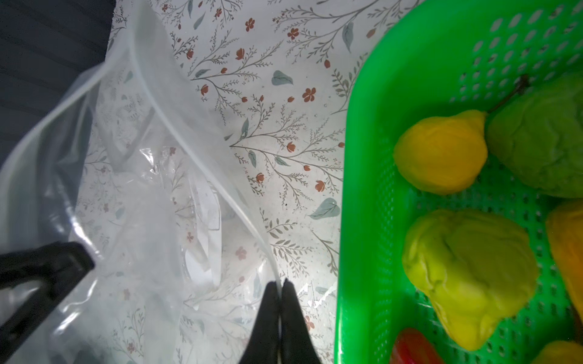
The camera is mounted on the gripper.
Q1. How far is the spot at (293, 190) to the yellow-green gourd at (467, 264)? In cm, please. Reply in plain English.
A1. Around 15.5 cm, point to point.

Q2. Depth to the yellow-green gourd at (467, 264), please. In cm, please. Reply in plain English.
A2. Estimated at 11.4 cm.

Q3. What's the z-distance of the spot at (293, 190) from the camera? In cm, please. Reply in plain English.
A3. Its depth is about 23.7 cm.

